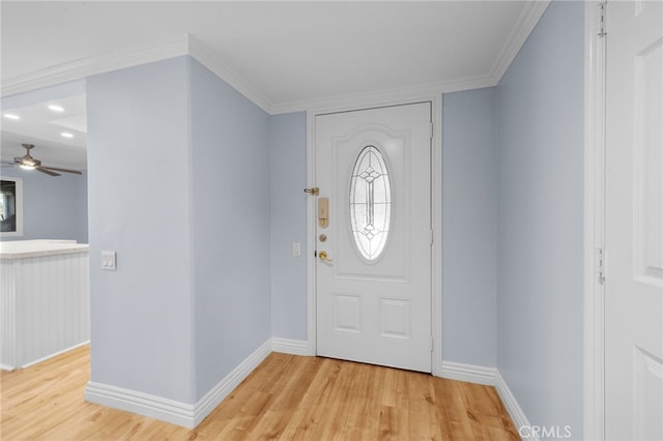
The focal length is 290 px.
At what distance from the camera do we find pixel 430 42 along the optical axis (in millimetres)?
1755

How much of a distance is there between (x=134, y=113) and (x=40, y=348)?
233 centimetres

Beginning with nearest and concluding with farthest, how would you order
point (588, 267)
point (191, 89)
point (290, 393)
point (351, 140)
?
point (588, 267) → point (191, 89) → point (290, 393) → point (351, 140)

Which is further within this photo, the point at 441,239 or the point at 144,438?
the point at 441,239

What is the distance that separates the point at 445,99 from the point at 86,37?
2399 millimetres

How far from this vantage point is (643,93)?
848 millimetres

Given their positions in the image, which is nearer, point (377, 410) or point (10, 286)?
point (377, 410)

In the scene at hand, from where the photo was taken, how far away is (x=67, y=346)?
8.91 ft

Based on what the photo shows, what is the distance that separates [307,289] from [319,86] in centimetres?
175

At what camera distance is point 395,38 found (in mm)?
1718

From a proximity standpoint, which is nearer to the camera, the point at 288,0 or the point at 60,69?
the point at 288,0

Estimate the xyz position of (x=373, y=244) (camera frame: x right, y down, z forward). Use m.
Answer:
(0.36, 0.21, 2.45)

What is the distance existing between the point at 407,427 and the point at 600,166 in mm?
1680

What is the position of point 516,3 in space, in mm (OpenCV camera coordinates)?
(918, -1077, 1422)

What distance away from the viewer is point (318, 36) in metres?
1.70

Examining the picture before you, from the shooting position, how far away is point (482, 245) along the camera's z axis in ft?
7.10

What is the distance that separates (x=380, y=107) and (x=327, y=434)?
2355 mm

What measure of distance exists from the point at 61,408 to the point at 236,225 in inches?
63.8

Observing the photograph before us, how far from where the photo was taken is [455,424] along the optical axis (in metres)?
1.74

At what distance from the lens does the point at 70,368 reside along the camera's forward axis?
2.40m

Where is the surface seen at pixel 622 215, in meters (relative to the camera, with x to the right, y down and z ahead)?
(0.94, -0.02, 0.92)

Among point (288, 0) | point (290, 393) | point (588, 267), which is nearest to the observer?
point (588, 267)

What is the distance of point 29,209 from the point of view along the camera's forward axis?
5.60 metres
